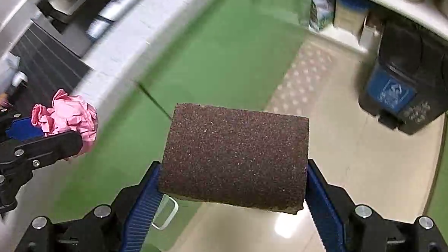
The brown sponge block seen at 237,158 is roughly two inches across.
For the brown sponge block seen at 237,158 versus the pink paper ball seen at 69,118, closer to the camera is the brown sponge block.
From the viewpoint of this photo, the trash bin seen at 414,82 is twenty-five inches away.
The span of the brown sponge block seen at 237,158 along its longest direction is three inches.
